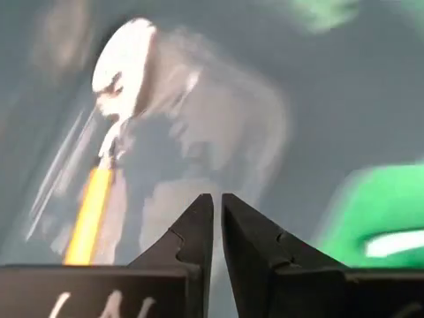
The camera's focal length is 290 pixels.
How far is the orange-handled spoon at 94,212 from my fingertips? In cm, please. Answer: 12.5
